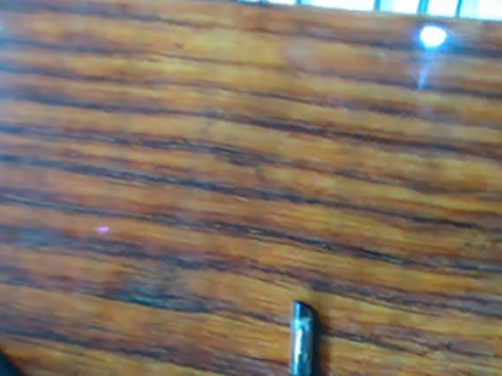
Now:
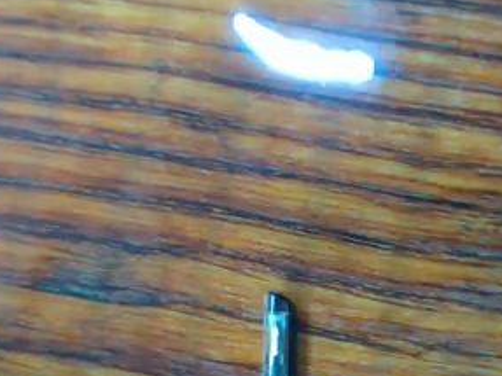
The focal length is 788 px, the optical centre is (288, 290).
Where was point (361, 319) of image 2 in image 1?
[374, 323]
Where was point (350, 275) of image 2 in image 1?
[366, 286]
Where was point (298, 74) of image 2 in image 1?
[322, 115]
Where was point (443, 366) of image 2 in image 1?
[446, 364]
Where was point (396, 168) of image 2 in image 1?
[406, 194]
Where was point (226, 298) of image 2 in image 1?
[261, 305]
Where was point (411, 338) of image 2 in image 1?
[418, 339]
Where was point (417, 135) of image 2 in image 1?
[424, 165]
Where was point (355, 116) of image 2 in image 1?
[371, 149]
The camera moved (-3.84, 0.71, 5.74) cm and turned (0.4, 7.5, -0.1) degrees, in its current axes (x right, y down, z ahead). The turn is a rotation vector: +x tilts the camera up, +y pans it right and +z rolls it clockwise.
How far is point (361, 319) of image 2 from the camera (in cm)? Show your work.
Same point in image 1: (374, 323)
Lens distortion: small
Without the rotation = (374, 323) rotated by (-0.4, -7.5, 0.1) degrees = (270, 328)
Shift in x = 270 - 361 = -91 px
Pixels from centre = 270 - 288 = -18 px
Depth = (focal length × move right - pixels from centre × move ahead) / shift = (788 × (-3.84) - (-18) × 5.74) / (-91) = (-3025.92 - (-103.32)) / (-91) = -2922.6 / (-91) = 32.1 cm
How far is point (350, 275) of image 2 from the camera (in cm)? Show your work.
Same point in image 1: (366, 286)
Lens distortion: small
Without the rotation = (366, 286) rotated by (-0.4, -7.5, 0.1) degrees = (263, 292)
Shift in x = 263 - 350 = -87 px
Pixels from centre = 263 - 288 = -25 px
Depth = (focal length × move right - pixels from centre × move ahead) / shift = (788 × (-3.84) - (-25) × 5.74) / (-87) = (-3025.92 - (-143.5)) / (-87) = -2882.42 / (-87) = 33.1 cm
